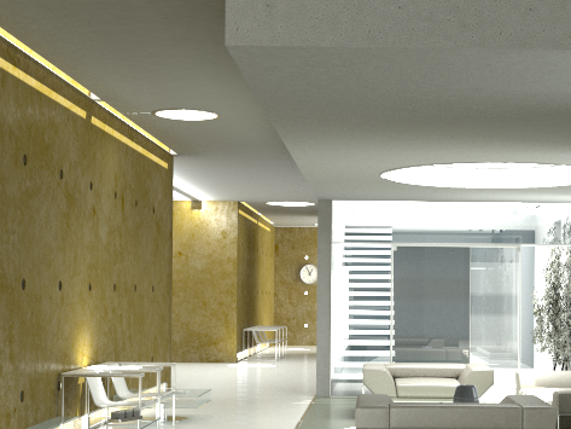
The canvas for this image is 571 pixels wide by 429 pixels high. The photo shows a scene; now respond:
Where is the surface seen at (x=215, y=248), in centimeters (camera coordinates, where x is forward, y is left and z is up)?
(2207, 141, -70)

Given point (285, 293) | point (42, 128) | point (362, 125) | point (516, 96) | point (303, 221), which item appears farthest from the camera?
point (285, 293)

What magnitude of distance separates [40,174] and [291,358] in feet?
48.7

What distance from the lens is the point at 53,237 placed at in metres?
9.70

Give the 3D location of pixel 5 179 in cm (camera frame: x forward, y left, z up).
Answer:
(849, 212, 26)

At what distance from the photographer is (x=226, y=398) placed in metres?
14.4

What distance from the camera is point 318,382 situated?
47.9 feet

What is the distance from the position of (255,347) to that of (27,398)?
16.8 m

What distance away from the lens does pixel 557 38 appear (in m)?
5.67

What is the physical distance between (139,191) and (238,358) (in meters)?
9.98

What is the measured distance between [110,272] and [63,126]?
2.19 m

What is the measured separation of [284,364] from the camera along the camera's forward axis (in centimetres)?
2151

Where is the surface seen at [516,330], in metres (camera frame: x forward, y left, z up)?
(14.38, -3.15, -1.58)

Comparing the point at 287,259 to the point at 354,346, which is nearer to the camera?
the point at 354,346

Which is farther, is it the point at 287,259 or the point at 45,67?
the point at 287,259

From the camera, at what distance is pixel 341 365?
1458 centimetres

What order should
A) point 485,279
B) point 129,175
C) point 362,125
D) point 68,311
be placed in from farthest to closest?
point 485,279
point 129,175
point 68,311
point 362,125

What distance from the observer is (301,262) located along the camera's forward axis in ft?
98.0

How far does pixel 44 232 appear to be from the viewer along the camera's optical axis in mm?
9421

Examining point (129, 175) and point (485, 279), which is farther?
point (485, 279)

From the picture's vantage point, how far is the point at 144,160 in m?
13.4

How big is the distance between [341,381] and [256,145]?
11.2ft

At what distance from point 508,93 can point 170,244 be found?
28.7ft
